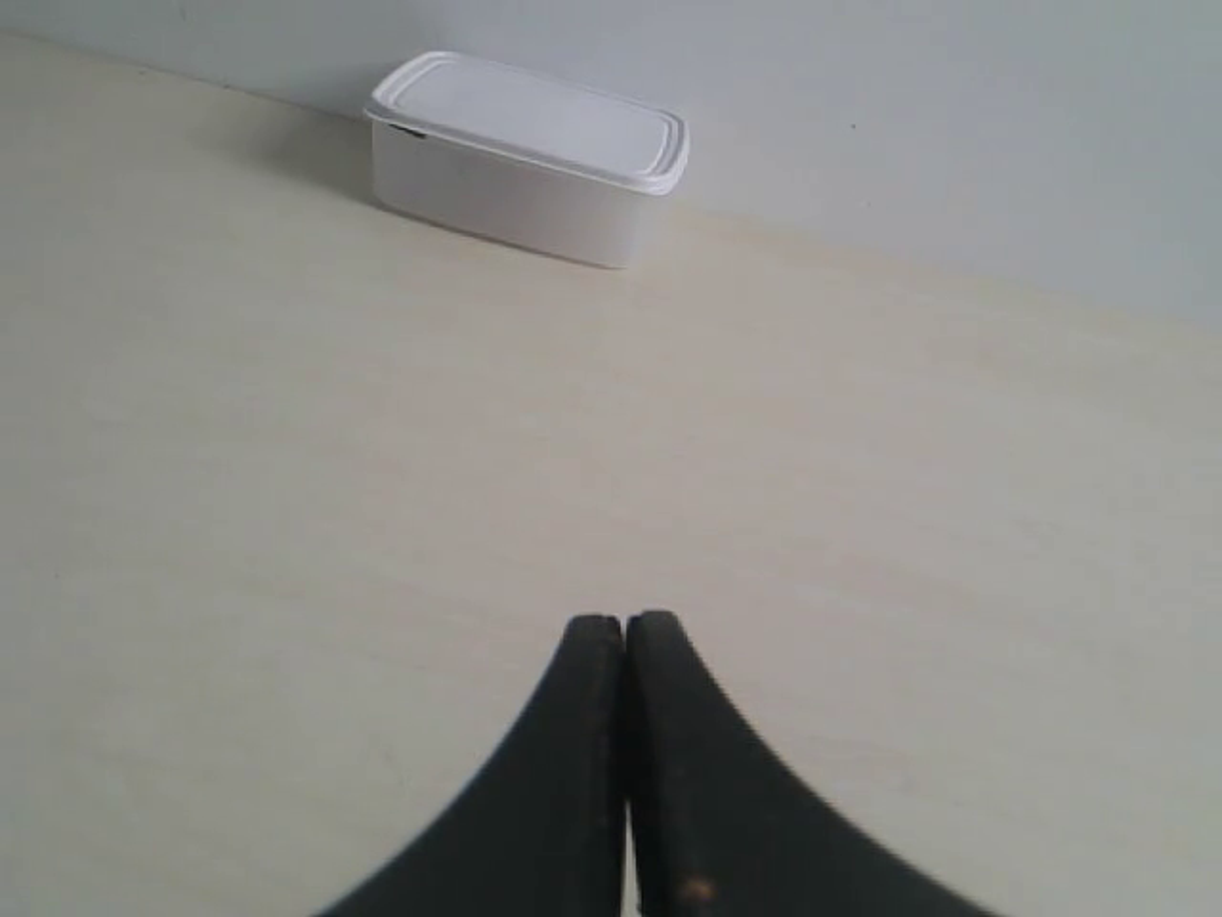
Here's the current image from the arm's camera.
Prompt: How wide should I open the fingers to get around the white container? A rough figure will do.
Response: 7 in

